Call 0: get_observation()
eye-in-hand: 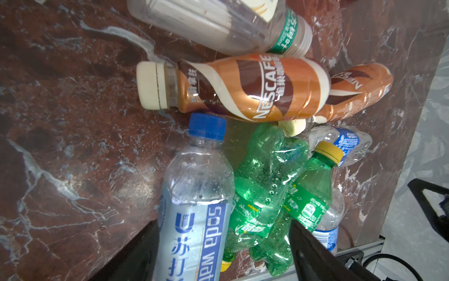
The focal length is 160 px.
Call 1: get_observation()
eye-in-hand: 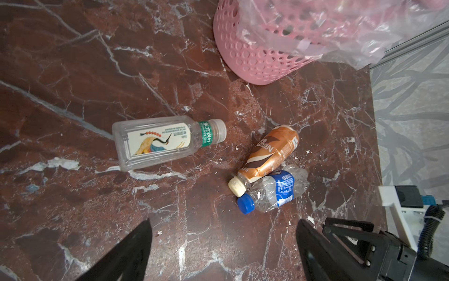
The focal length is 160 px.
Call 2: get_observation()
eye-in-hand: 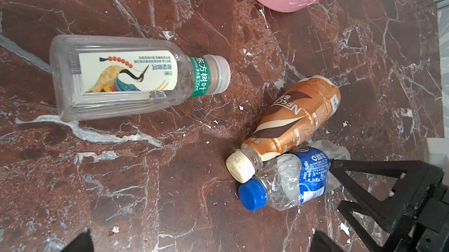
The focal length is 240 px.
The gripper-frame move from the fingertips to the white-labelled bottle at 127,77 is 0.054 m to the left, 0.029 m up and 0.111 m forward.
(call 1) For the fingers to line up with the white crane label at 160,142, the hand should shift 0.079 m to the left.
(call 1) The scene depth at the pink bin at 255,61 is 0.287 m.
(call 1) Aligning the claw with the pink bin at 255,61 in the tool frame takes 0.061 m to the right and 0.079 m up.
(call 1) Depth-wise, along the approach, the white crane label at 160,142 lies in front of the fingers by 0.118 m.
